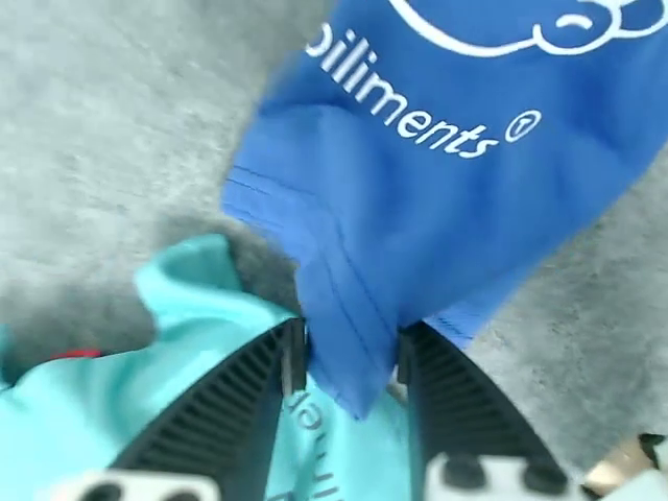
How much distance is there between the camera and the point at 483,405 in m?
0.10

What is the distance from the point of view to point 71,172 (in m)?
0.23

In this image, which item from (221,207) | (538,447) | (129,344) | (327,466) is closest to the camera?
(538,447)

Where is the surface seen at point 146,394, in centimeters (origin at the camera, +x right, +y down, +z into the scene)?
(-8.0, 6.1, 20.3)

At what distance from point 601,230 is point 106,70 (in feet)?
0.76

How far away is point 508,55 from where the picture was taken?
174 millimetres

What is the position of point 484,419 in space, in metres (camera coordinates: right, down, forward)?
(0.029, 0.032, 0.091)

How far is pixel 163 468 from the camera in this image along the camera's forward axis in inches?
3.15

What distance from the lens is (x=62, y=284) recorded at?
24.7cm

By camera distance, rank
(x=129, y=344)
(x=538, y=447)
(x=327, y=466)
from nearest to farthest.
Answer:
(x=538, y=447), (x=327, y=466), (x=129, y=344)

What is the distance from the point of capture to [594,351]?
228mm

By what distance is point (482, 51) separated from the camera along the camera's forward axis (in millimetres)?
173

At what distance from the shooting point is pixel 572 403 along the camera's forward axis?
0.24 metres

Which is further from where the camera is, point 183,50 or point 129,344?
point 129,344

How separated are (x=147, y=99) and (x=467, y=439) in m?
0.20

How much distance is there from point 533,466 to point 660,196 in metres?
0.18

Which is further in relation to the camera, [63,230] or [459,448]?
[63,230]

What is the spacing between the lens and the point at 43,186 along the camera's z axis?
0.759 ft

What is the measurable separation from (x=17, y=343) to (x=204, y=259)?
0.13 meters

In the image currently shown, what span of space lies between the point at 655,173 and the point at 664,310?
0.07 m

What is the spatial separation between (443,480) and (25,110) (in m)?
0.24

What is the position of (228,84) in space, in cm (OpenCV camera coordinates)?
(-4.6, -7.4, 20.7)

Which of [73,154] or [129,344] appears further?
[129,344]
